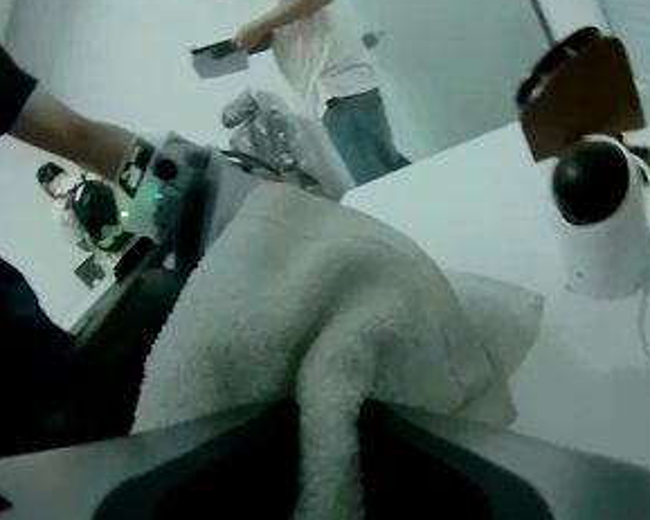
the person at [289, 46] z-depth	115.4 centimetres
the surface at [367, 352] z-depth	10.6 centimetres
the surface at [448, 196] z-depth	49.5 centimetres
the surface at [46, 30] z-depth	206.1 centimetres
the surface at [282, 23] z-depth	107.3 centimetres
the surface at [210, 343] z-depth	10.2 centimetres
